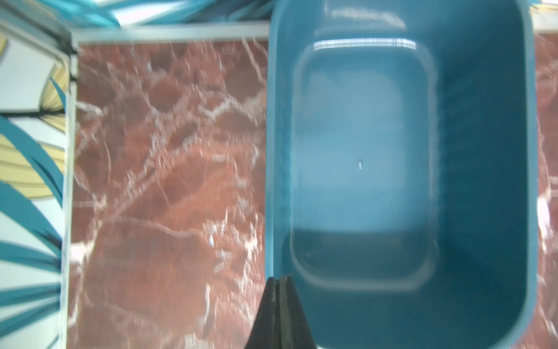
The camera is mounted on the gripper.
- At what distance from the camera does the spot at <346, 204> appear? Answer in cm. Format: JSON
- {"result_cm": 19.0}
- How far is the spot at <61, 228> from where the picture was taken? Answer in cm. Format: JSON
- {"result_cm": 25.6}
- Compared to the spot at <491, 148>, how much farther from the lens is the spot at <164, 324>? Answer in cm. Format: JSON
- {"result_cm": 5.9}
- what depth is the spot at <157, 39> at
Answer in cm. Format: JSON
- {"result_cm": 20.7}
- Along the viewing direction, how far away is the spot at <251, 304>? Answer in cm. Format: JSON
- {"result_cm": 19.3}
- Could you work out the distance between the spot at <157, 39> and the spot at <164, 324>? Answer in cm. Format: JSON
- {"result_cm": 27.6}
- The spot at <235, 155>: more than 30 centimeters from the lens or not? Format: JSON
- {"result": false}
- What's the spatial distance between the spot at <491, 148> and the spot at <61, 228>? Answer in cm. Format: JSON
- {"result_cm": 46.0}
